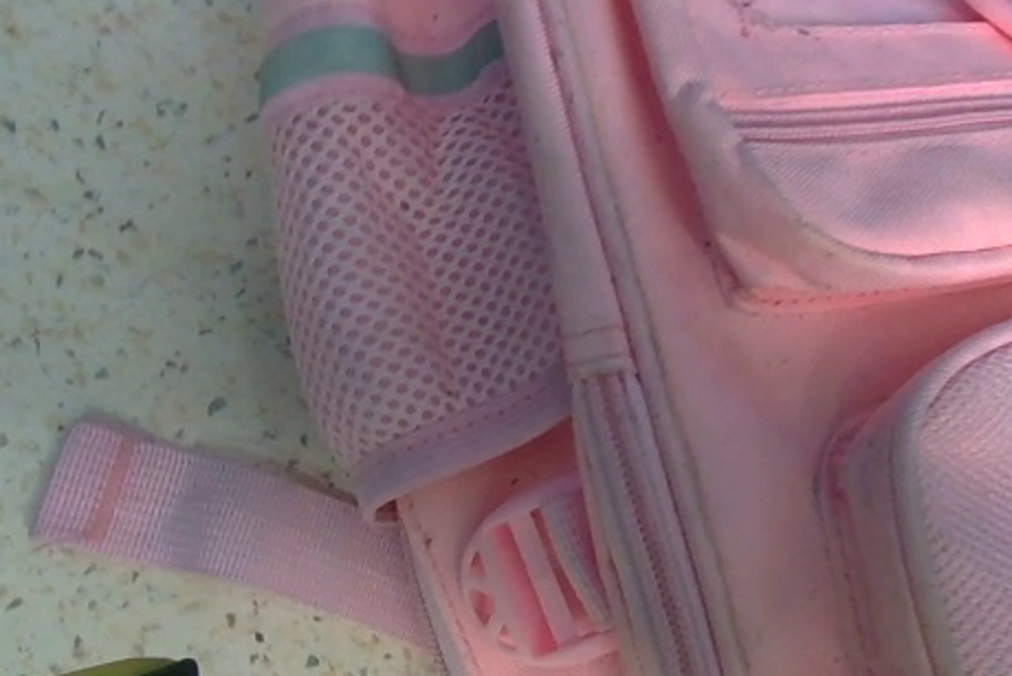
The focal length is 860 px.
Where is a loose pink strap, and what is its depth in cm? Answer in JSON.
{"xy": [227, 516], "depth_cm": 18.9}
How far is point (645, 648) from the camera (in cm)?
14.8
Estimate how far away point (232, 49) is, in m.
0.206
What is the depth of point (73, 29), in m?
0.191
